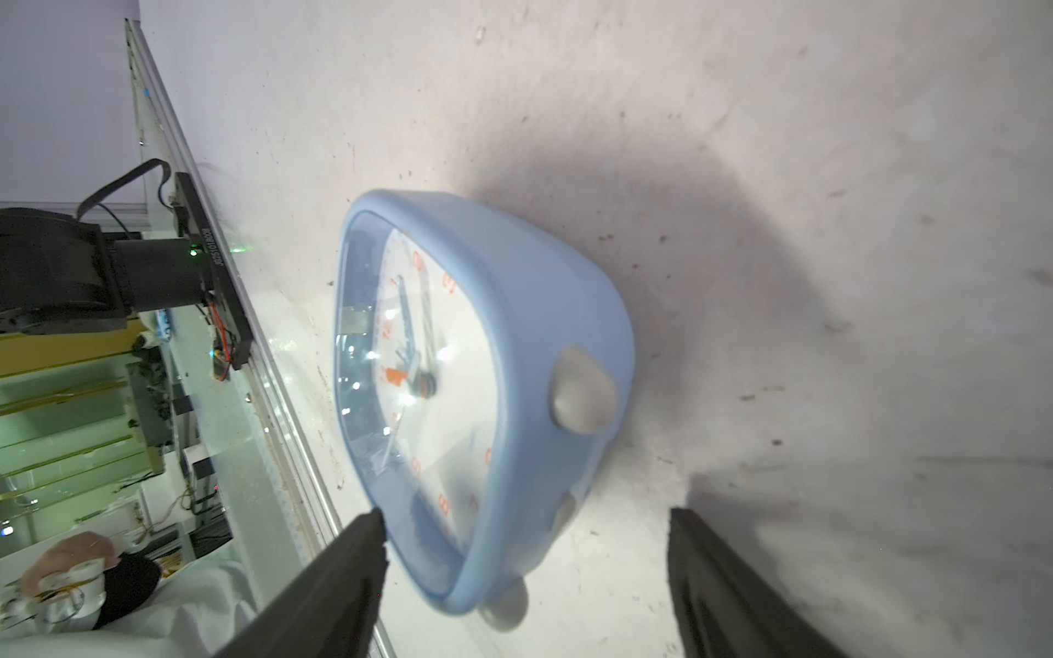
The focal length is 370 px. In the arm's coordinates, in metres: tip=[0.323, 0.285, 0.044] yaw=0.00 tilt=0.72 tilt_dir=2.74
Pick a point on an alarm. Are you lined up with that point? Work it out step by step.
Alarm: at (499, 357)
Going straight down, the gripper lands at: (521, 532)
Gap right in the image ≈ 0.010 m (measured parallel to the ground, though from here the point appears left of the landing spot)
Gap up in the image ≈ 0.050 m
Image right, in the arm's axes = (cos(yaw), sin(yaw)) = (cos(0.00), sin(0.00)) = (1.000, 0.000)
Image up, in the arm's axes = (-sin(yaw), cos(yaw)) = (0.000, 1.000)
Move = gap right × image right + gap up × image up = 0.010 × (1.000, 0.000) + 0.050 × (0.000, 1.000) = (0.010, 0.050) m
New position = tip + move = (0.323, 0.285) + (0.010, 0.050) = (0.333, 0.335) m
Length of the move = √(0.010² + 0.050²) = 0.051 m
Lined up (within 0.02 m)? 0.051 ≥ 0.02, so no
